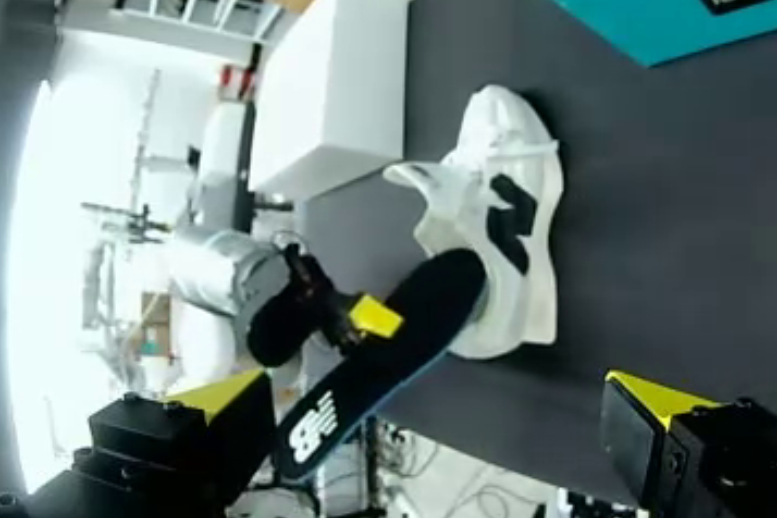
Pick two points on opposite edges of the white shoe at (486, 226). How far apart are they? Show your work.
Real size ≈ 14.4 cm
Endpoints: (424, 251), (559, 199)
Size in pixels = √((559 − 424)² + (251 − 199)²) = 145 px
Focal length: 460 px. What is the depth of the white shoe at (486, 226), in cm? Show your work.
Distance from the camera = focal length × real size ÷ size in pixels = 460 × 14.4 ÷ 145 = 45.7 cm
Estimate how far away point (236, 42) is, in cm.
460.6
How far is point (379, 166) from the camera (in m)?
0.737
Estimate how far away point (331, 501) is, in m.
1.793
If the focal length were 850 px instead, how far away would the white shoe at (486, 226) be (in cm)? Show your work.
Distance from the camera = focal length × real size ÷ size in pixels = 850 × 14.4 ÷ 145 = 84.4 cm
